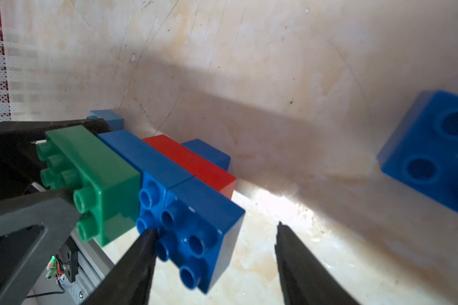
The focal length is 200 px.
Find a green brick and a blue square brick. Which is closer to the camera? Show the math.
Green brick: at (86, 167), depth ≈ 9.5 cm
Blue square brick: at (441, 151), depth ≈ 6.8 cm
Comparison: 6.8 < 9.5
Answer: blue square brick
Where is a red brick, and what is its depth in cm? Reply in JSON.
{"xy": [197, 166], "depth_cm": 12.0}
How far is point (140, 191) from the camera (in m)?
0.094
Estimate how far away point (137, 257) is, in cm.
7.6
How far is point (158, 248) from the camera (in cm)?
9.0
